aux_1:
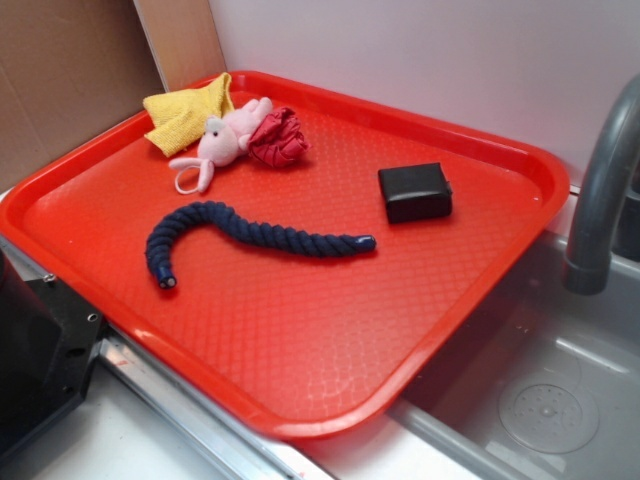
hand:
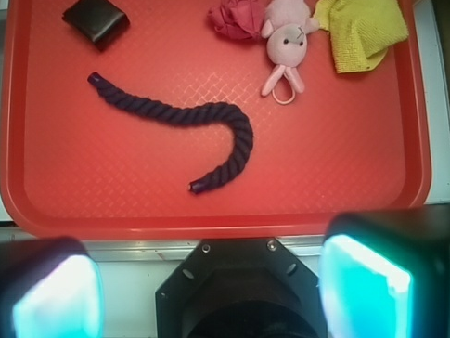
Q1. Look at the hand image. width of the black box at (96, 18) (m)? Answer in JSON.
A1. {"estimate_m": 0.049}

